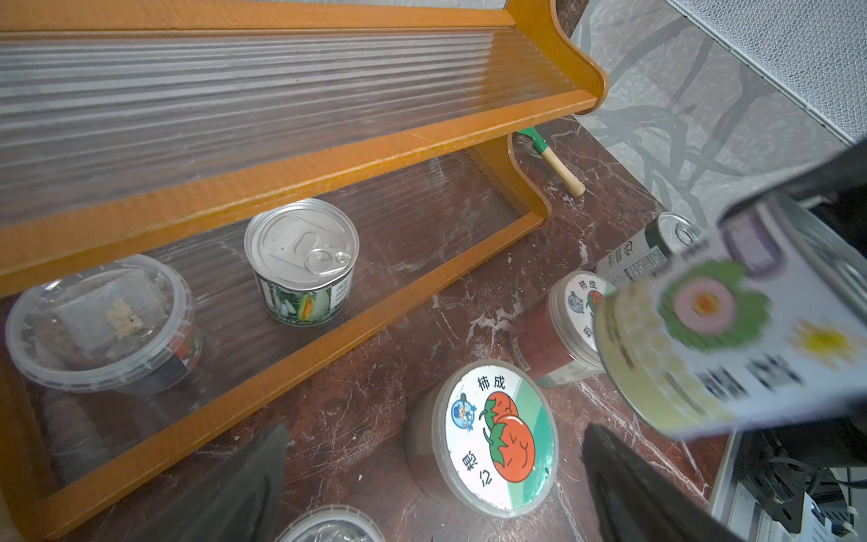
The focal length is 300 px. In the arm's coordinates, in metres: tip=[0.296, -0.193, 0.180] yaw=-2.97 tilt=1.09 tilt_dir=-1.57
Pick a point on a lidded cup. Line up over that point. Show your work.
Lidded cup: at (99, 324)
Going straight down, the gripper lands at: (362, 469)
Error right in the picture ≈ -0.152 m
Error up in the picture ≈ 0.055 m
Picture right, in the arm's axes = (cos(yaw), sin(yaw)) = (cos(-2.97), sin(-2.97)) = (-0.985, -0.171)
Picture up, in the arm's axes = (-sin(yaw), cos(yaw)) = (0.171, -0.985)
Move = error right × picture right + error up × picture up = -0.152 × (-0.985, -0.171) + 0.055 × (0.171, -0.985) = (0.159, -0.028) m
Target = tip + move = (0.296, -0.193) + (0.159, -0.028) = (0.455, -0.221) m
Length of the move = √(0.159² + (-0.028)²) = 0.161 m
Lined up already (within 0.02 m)? 0.161 ≥ 0.02, so no
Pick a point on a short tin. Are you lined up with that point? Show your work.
Short tin: at (300, 258)
Going straight down, the gripper lands at: (362, 469)
Error right in the picture ≈ -0.067 m
Error up in the picture ≈ 0.113 m
Picture right, in the arm's axes = (cos(yaw), sin(yaw)) = (cos(-2.97), sin(-2.97)) = (-0.985, -0.171)
Picture up, in the arm's axes = (-sin(yaw), cos(yaw)) = (0.171, -0.985)
Move = error right × picture right + error up × picture up = -0.067 × (-0.985, -0.171) + 0.113 × (0.171, -0.985) = (0.085, -0.100) m
Target = tip + move = (0.296, -0.193) + (0.085, -0.100) = (0.381, -0.293) m
Length of the move = √(0.085² + (-0.100)²) = 0.131 m
Lined up (within 0.02 m)? 0.131 ≥ 0.02, so no
